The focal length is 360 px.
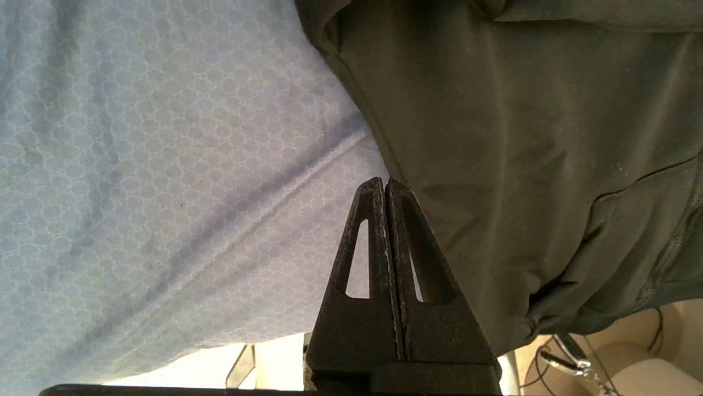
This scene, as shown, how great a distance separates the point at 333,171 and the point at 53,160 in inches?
5.17

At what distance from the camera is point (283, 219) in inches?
7.89

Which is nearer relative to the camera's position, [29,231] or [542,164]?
[29,231]

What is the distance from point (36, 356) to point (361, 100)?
226 millimetres

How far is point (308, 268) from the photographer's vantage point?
0.714 feet

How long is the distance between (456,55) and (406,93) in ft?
0.103

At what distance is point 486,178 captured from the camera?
20.3 cm

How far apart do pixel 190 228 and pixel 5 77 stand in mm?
97

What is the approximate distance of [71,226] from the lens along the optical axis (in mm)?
171

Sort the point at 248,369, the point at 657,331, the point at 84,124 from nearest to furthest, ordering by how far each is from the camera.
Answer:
the point at 84,124 → the point at 248,369 → the point at 657,331

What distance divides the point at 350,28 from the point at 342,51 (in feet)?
0.037

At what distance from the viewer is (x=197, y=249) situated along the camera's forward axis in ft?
0.621

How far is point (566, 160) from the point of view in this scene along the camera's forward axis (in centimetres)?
22.8

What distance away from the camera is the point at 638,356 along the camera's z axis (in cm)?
107.2

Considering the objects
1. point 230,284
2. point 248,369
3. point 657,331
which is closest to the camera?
point 230,284

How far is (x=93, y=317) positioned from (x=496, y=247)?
246 millimetres

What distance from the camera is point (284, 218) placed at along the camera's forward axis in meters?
0.201

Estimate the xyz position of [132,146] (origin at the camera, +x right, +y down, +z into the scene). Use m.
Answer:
(-0.104, -0.026, 0.168)

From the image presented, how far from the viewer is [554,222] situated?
0.246 metres

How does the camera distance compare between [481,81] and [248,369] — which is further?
[248,369]

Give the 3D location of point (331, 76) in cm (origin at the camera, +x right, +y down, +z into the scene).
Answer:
(-1.1, -6.5, 18.7)

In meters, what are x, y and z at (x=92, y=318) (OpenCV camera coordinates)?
(-0.141, 0.063, 0.190)

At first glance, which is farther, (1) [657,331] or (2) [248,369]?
(1) [657,331]
